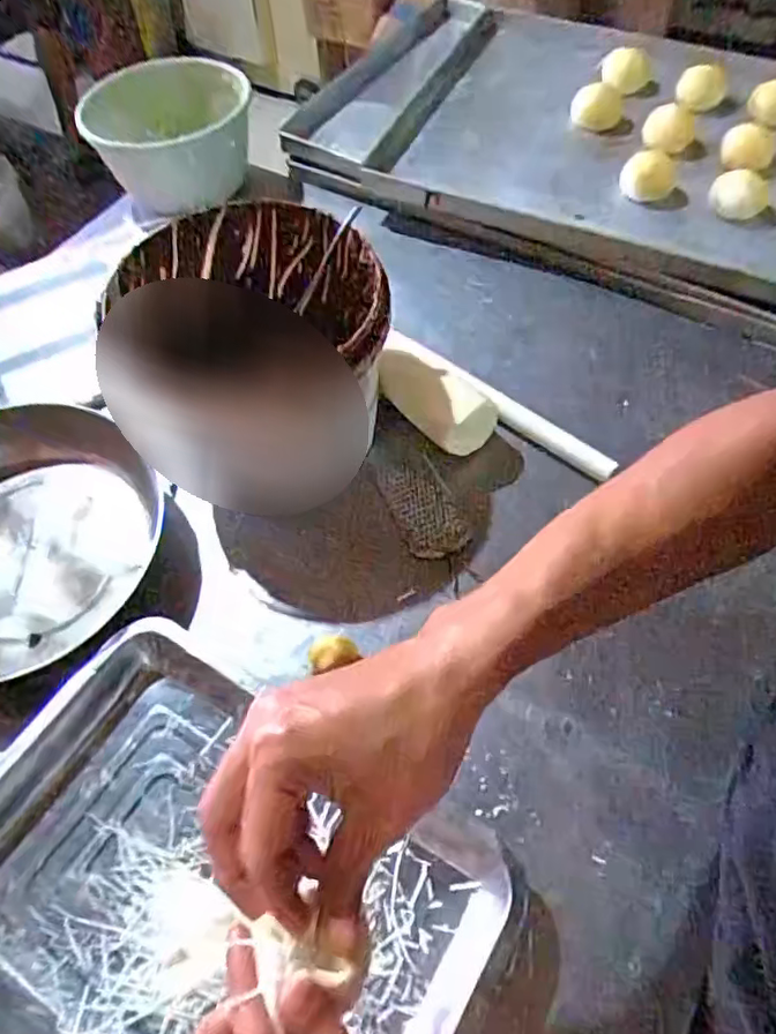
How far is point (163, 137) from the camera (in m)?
0.752
